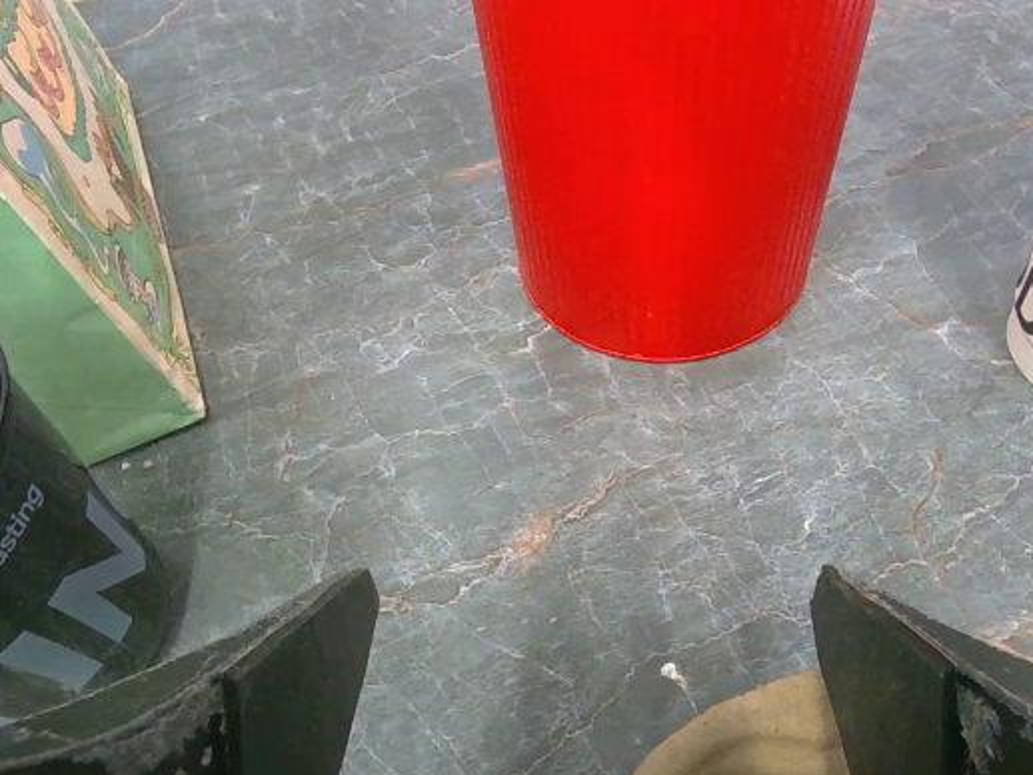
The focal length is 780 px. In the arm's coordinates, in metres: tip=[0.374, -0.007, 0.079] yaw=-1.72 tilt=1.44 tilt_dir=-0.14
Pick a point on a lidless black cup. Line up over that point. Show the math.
Lidless black cup: pixel (68, 584)
Where the gripper would land: (604, 698)
Gap right in the picture ~ -0.116 m
Gap up in the picture ~ 0.010 m
Picture right, in the arm's axes = (cos(yaw), sin(yaw)) = (cos(-1.72), sin(-1.72)) = (-0.149, -0.989)
Picture up, in the arm's axes = (-sin(yaw), cos(yaw)) = (0.989, -0.149)
Move = gap right * picture right + gap up * picture up = -0.116 * (-0.149, -0.989) + 0.010 * (0.989, -0.149) = (0.027, 0.113) m
Target = tip + move = (0.374, -0.007) + (0.027, 0.113) = (0.401, 0.106) m
Distance to move = sqrt(0.027**2 + 0.113**2) = 0.116 m
Lined up already (within 0.02 m)? 0.116 >= 0.02, so no
